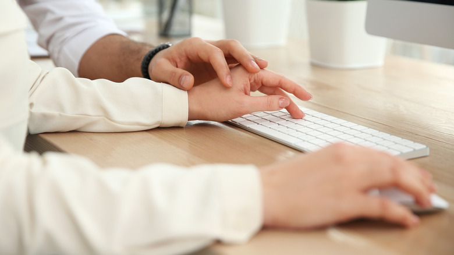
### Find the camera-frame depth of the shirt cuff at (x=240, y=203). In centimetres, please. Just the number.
60.3

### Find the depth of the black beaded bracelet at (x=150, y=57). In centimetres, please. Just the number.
101.0

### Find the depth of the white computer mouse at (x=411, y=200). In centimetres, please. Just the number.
62.6

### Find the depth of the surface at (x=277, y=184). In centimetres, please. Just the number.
62.1

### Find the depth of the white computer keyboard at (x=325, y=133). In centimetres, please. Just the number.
81.0

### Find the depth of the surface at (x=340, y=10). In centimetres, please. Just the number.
126.0

